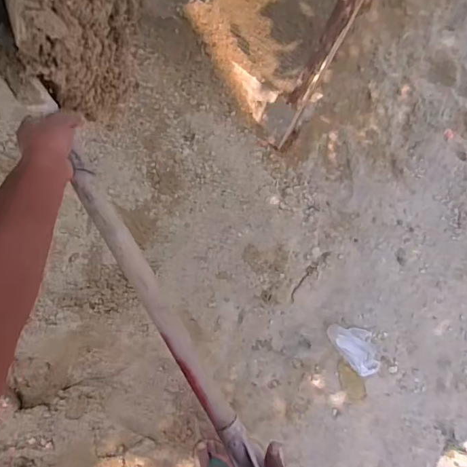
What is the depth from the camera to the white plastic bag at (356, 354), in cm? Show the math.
Opposite edges: (333, 324), (371, 375)
Actual span across the line of sight ≈ 20.9 cm
Span in the image = sqrt((371 - 333)^2 + (375 - 324)^2) = 64 px
Focal length ≈ 440 px
Depth = focal length * actual span / span in the image = 440 * 20.9 / 64 = 143.7 cm
